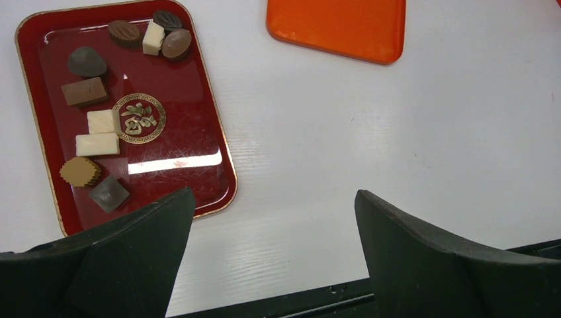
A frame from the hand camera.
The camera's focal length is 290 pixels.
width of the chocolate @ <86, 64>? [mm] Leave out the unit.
30
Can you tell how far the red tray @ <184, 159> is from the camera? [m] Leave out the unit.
0.310
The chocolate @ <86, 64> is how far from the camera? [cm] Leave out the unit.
28.2
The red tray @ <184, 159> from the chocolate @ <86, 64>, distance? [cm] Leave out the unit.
13.2
